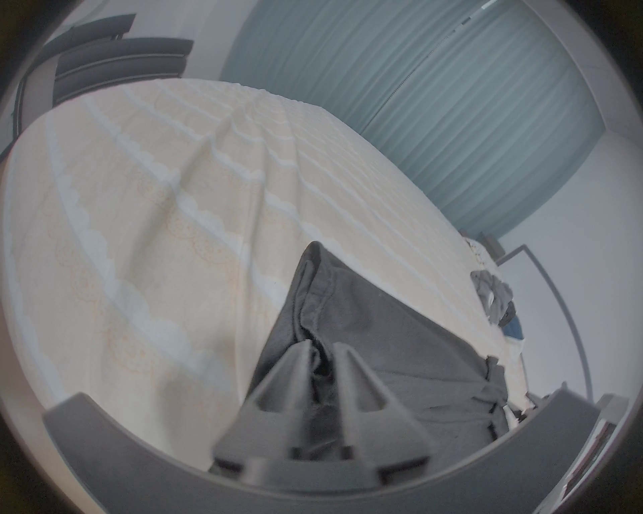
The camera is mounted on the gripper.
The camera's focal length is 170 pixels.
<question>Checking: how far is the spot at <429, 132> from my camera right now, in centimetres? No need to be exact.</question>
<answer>Approximately 104 centimetres.</answer>
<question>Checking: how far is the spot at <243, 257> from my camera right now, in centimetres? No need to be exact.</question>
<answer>Approximately 12 centimetres.</answer>
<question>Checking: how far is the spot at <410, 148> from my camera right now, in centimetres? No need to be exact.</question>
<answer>Approximately 117 centimetres.</answer>
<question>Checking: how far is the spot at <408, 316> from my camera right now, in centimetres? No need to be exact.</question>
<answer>Approximately 17 centimetres.</answer>
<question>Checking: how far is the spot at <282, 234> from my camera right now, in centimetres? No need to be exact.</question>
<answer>Approximately 15 centimetres.</answer>
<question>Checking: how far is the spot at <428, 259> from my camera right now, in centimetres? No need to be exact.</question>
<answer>Approximately 33 centimetres.</answer>
